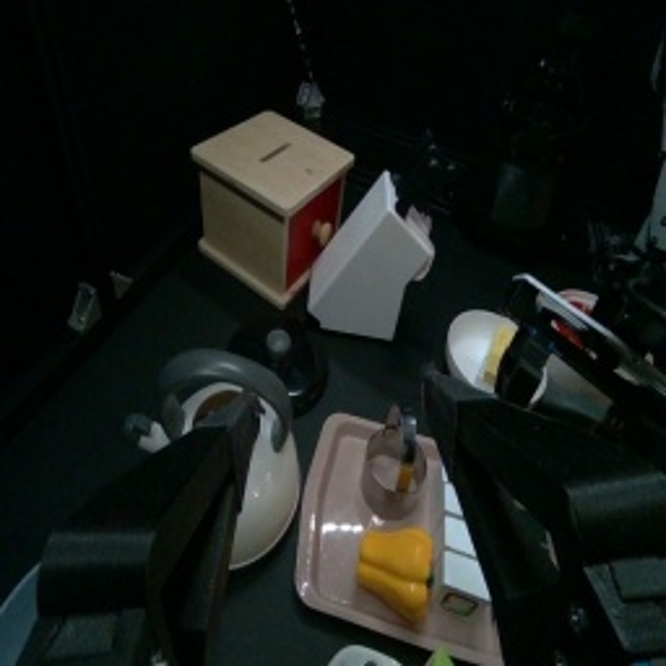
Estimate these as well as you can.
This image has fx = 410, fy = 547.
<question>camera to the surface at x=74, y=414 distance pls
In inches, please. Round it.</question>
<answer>About 14 in.</answer>
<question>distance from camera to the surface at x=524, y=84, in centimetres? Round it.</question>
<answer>60 cm or so.</answer>
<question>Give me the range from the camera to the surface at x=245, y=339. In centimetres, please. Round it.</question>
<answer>I'd estimate 43 cm.</answer>
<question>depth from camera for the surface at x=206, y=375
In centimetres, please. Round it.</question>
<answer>The depth is 27 cm.</answer>
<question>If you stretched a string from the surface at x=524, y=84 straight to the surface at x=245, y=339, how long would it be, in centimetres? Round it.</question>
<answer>Somewhere around 50 cm.</answer>
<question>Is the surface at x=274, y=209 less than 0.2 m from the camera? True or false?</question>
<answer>False</answer>
